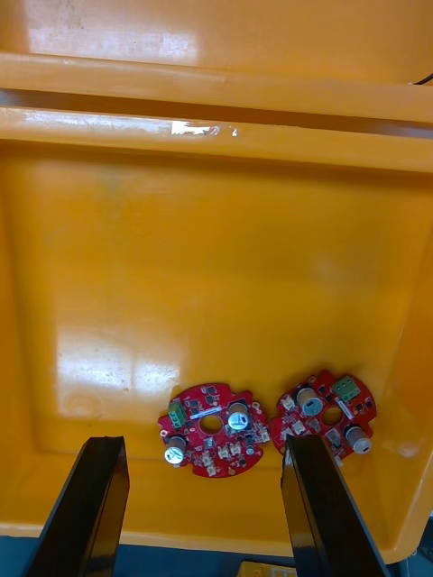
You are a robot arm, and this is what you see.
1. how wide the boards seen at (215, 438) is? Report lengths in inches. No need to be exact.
It's about 4 in across.
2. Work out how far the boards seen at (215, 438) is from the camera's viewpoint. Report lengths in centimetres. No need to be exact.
Maybe 30 cm.
